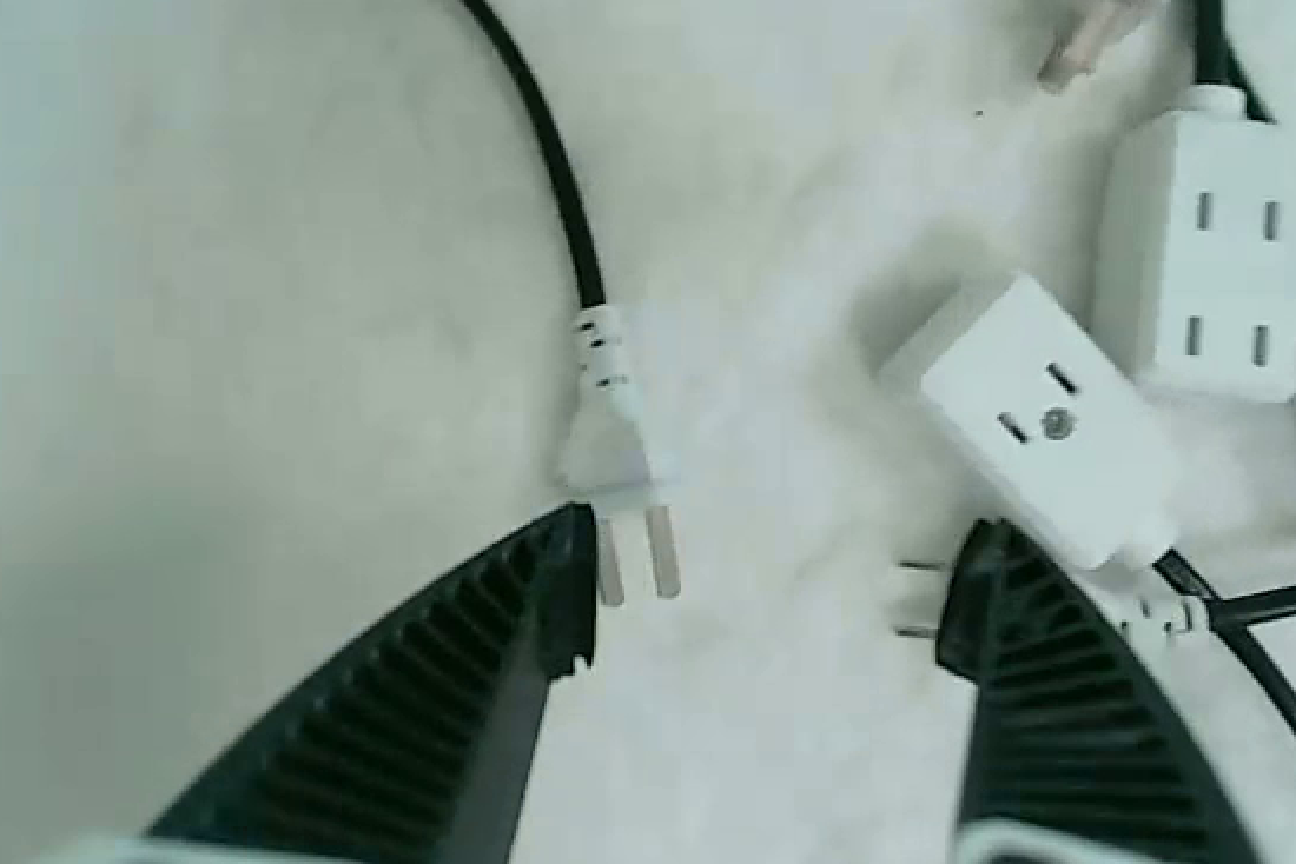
The estimated distance from the loose two-prong plug @ (609, 464) to the counter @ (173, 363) is 8.0 centimetres.
The breadth of the white outlet socket is about 2.9 centimetres.
The physical length of the white outlet socket comes to roughly 5.8 centimetres.
